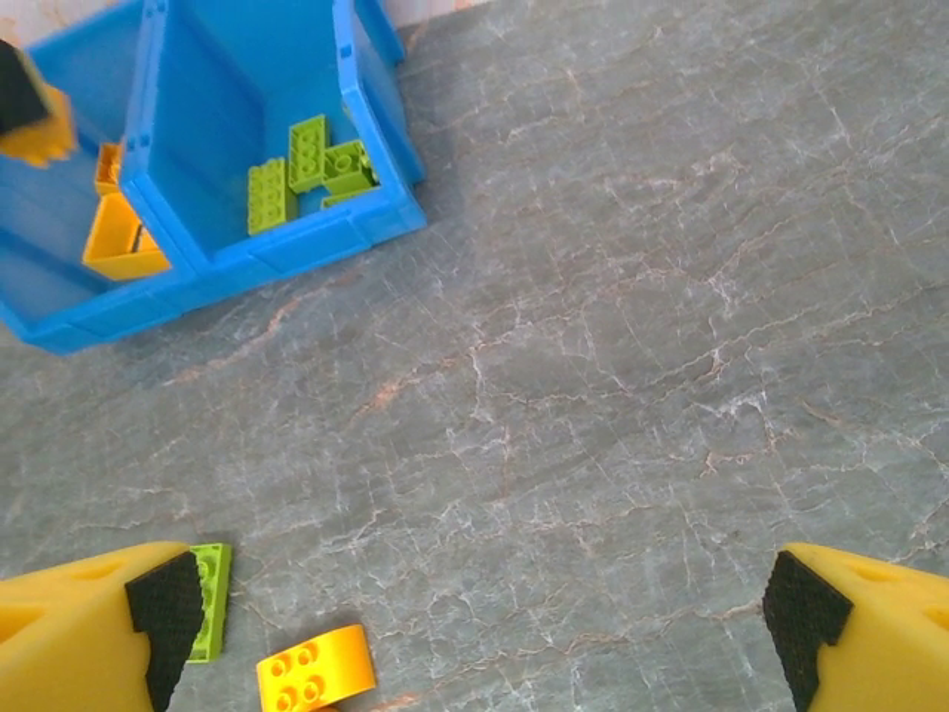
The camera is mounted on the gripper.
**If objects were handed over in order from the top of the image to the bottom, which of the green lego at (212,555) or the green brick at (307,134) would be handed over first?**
the green brick

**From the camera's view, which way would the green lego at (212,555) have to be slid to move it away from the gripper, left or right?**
left

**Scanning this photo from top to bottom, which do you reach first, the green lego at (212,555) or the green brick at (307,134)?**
the green brick

